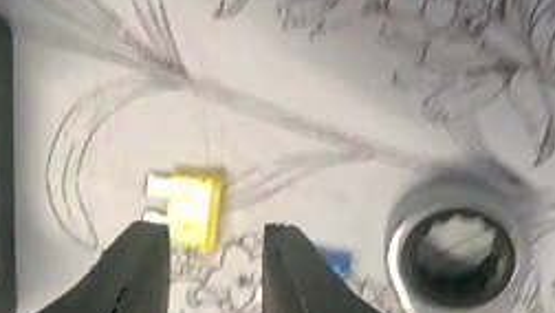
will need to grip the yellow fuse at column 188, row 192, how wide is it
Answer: 1.7 cm
